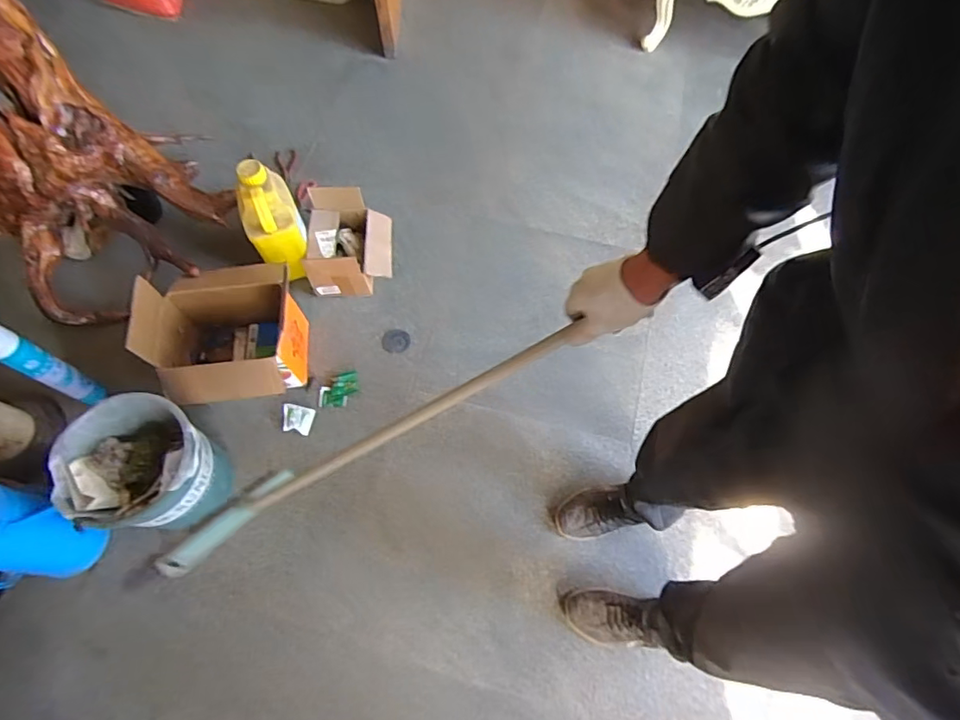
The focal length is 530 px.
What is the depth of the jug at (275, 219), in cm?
142.3
